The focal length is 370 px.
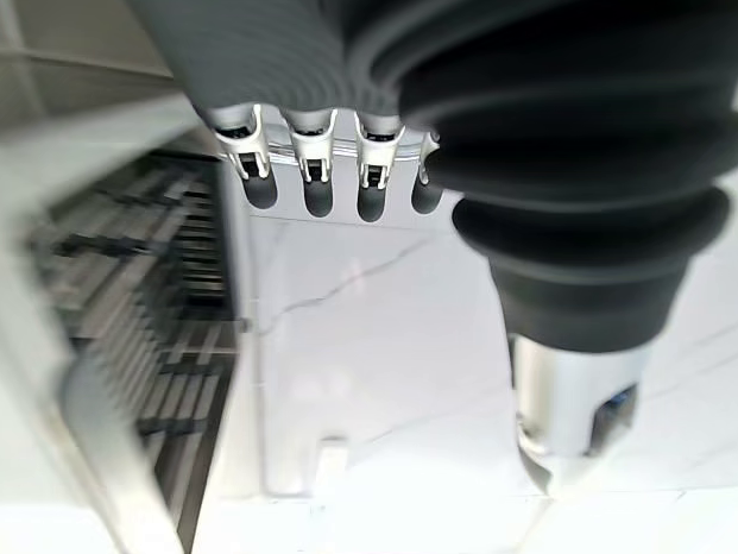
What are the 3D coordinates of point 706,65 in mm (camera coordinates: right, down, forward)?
(36, -23, 40)

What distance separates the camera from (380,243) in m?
0.615

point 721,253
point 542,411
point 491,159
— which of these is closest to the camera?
point 491,159

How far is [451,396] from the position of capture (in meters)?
0.799

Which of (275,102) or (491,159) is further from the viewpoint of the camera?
(275,102)

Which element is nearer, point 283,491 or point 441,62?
point 441,62

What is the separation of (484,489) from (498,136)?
1137 millimetres

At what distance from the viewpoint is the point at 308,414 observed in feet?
2.606

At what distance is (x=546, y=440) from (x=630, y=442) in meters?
1.071

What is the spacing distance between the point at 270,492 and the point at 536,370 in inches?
40.85

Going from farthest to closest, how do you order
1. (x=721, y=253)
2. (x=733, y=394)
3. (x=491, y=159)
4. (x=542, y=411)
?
1. (x=733, y=394)
2. (x=721, y=253)
3. (x=542, y=411)
4. (x=491, y=159)

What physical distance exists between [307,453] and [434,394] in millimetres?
337

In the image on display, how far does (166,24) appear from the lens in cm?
6.5

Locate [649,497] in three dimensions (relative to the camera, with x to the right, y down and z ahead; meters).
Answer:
(0.826, 0.651, 1.037)

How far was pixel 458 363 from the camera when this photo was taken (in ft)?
2.470

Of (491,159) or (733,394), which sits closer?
(491,159)

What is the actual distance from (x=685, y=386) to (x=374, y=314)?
0.731 m

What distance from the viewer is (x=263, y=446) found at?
2.730 ft

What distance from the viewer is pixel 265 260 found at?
60.8cm

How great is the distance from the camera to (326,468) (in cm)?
86.8

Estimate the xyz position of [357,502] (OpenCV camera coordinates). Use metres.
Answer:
(-0.034, 0.610, 0.975)

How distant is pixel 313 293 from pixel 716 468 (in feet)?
4.060

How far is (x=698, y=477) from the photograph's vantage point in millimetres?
998
